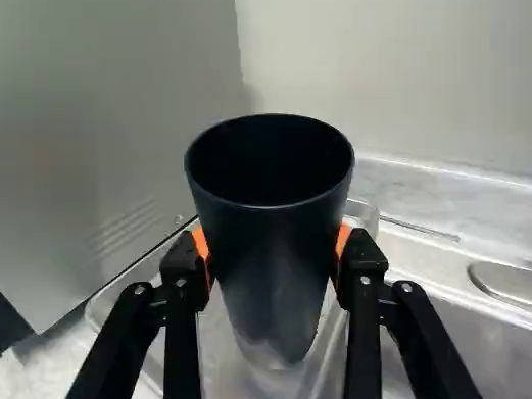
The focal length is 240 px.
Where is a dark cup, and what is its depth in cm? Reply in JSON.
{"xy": [269, 176], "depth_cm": 16.7}
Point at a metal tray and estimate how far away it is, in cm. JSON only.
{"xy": [233, 384], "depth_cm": 19.9}
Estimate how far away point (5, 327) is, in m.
0.193
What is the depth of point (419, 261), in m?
0.312
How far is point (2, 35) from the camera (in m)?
0.157
